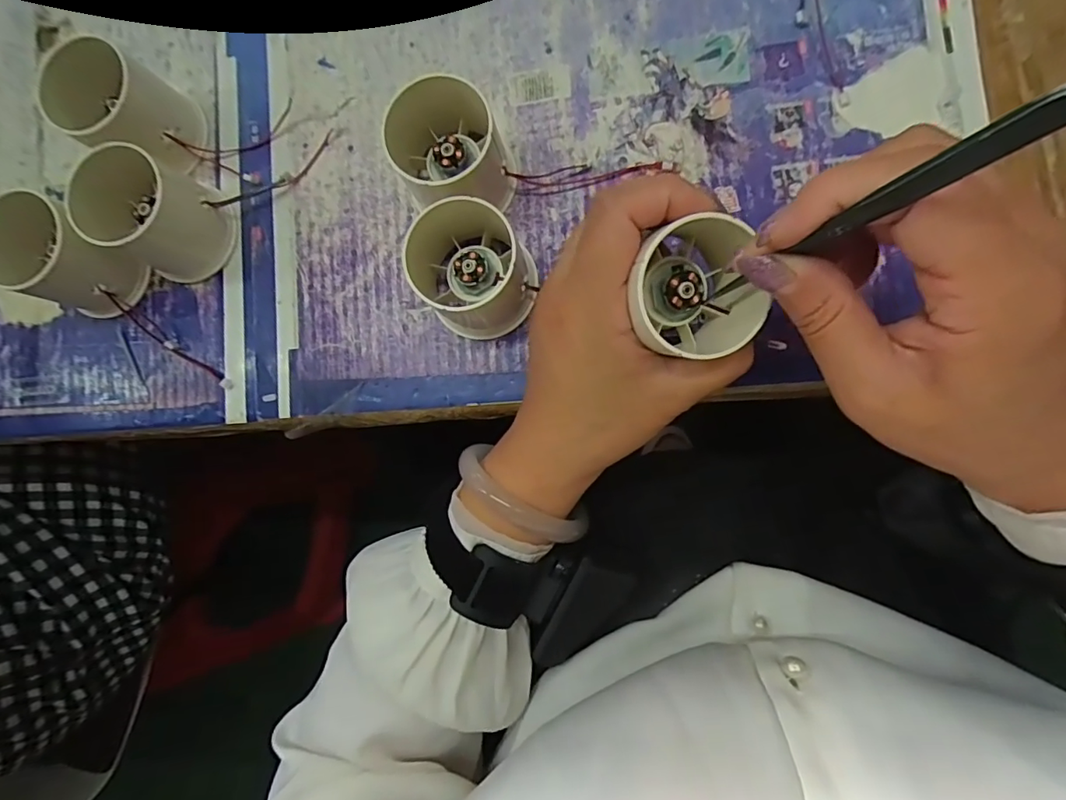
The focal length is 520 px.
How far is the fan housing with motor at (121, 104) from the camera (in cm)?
27.6
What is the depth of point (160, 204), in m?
0.25
